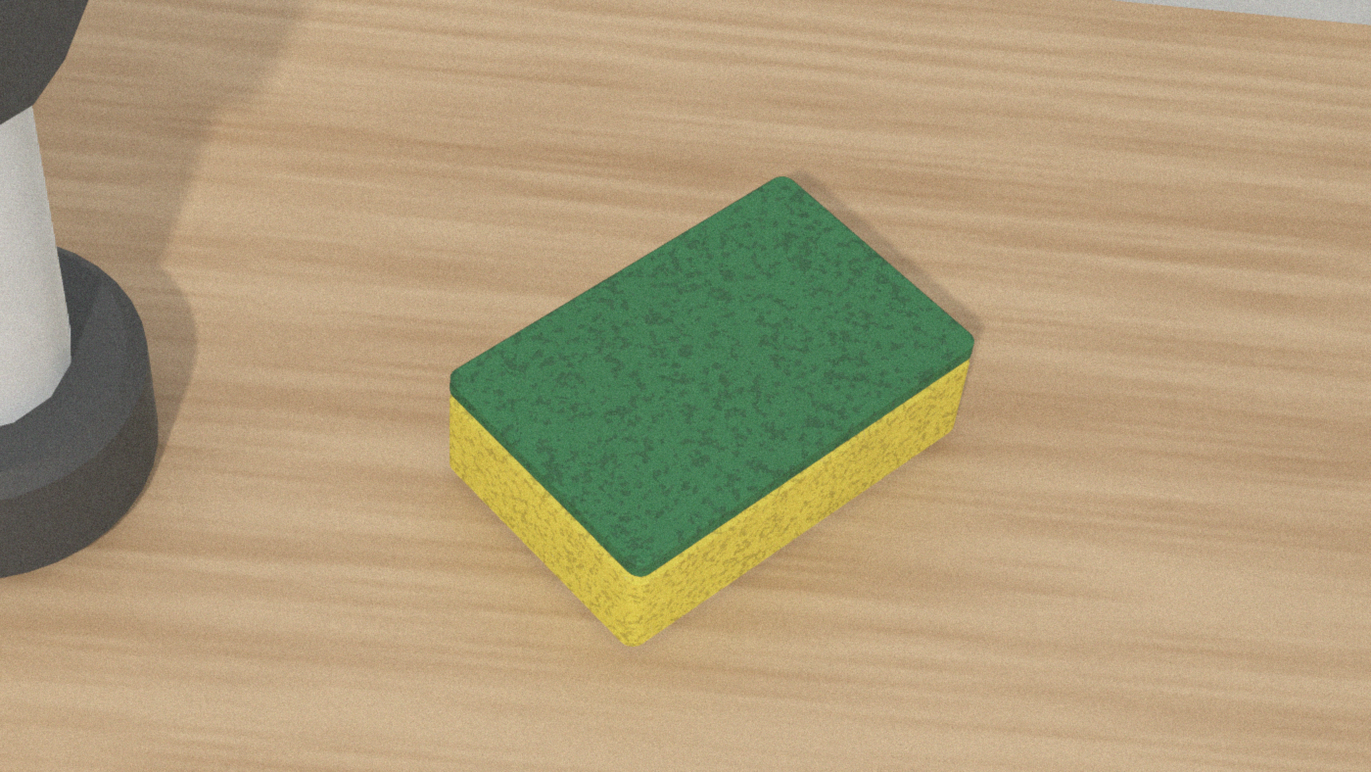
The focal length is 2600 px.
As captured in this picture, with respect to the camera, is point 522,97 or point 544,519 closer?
point 544,519

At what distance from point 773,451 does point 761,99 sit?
14.4 centimetres

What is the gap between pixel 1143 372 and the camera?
0.62 m

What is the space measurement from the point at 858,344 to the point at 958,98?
123mm

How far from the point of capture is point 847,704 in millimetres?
555

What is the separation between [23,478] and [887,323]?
19.0cm

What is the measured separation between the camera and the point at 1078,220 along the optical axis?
0.65 metres

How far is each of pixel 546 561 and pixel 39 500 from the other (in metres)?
0.11

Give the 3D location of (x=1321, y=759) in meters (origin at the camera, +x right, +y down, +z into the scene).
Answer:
(0.136, 0.080, 0.555)

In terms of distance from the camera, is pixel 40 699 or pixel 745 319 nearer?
pixel 40 699

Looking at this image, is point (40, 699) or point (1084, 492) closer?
point (40, 699)

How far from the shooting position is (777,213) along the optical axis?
598 millimetres

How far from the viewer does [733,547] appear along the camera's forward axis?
0.56 m

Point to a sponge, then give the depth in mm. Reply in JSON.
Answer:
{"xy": [705, 406], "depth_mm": 561}

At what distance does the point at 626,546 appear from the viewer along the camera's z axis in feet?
1.76

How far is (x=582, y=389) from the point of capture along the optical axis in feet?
1.84

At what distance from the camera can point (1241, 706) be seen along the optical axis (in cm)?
56.2

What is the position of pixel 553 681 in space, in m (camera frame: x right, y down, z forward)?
(-0.028, 0.063, 0.554)
